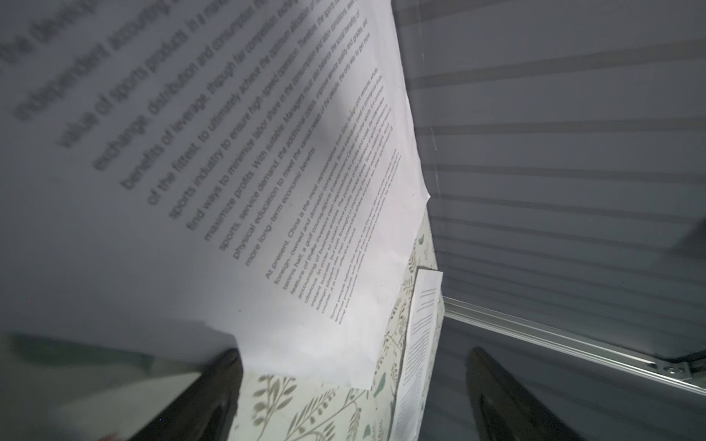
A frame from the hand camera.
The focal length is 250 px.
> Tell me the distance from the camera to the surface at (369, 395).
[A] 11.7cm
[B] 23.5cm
B
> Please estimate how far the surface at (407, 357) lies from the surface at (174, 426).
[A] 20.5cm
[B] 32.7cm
B
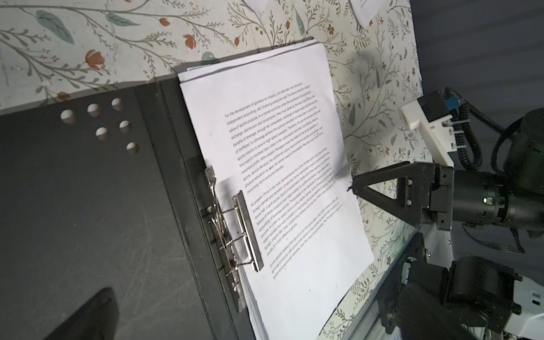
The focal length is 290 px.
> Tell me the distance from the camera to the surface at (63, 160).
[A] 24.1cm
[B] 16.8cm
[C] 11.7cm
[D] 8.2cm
B
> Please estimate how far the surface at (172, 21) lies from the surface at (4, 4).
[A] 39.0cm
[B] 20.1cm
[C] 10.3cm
C
